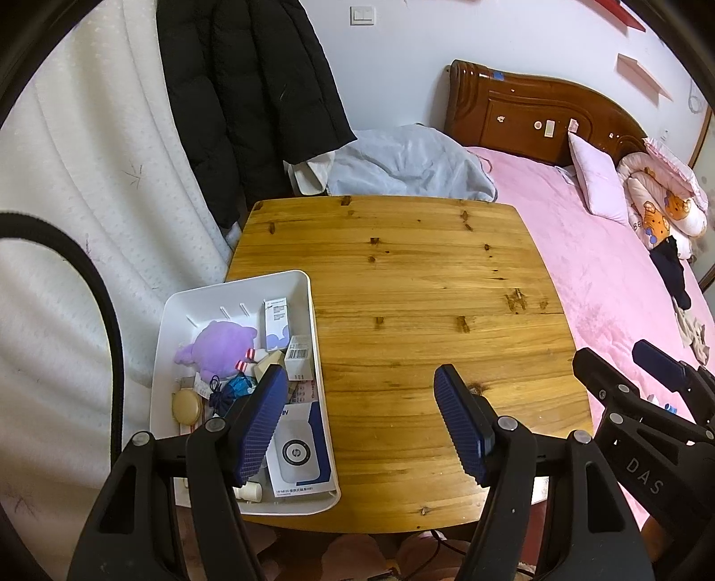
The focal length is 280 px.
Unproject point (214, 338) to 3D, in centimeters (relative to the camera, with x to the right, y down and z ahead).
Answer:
(-19.8, 5.5, 32.8)

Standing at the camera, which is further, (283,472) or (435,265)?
(435,265)

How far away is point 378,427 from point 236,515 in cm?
30.8

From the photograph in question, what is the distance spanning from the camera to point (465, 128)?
34.45 inches

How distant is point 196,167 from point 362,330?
1.583 feet

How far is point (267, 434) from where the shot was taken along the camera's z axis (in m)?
0.089

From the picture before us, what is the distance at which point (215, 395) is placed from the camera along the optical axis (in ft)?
0.962

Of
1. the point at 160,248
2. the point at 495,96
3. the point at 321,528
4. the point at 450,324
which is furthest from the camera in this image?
the point at 495,96

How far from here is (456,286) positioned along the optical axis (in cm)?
45.9

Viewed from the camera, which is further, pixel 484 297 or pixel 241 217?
pixel 241 217

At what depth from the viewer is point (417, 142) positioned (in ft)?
2.616

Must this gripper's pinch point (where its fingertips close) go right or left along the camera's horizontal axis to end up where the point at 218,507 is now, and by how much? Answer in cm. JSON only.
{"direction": "left", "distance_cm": 3.4}

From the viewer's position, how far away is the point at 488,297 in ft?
1.456

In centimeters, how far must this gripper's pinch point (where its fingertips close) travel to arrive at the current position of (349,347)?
26.7

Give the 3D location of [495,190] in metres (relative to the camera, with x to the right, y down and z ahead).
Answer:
(0.413, -0.333, 0.725)

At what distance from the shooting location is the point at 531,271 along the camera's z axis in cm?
47.3

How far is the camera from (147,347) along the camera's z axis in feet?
0.954

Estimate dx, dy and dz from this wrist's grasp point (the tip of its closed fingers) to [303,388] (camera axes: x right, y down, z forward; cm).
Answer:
(-7.3, 7.9, 19.8)

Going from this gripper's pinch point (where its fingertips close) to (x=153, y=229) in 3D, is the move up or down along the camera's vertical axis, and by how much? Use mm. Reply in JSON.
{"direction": "up", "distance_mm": 132}

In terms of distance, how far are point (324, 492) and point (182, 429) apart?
20.4cm

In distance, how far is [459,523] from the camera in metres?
0.240

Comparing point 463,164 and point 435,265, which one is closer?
point 435,265

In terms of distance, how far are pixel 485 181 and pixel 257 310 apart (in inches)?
28.60

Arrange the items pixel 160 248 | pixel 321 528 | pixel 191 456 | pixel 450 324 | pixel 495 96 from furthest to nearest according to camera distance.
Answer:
1. pixel 495 96
2. pixel 450 324
3. pixel 160 248
4. pixel 321 528
5. pixel 191 456

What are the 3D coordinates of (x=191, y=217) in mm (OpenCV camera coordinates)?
(-273, -130, 366)

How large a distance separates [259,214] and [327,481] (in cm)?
53.9

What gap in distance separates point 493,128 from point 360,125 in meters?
0.545
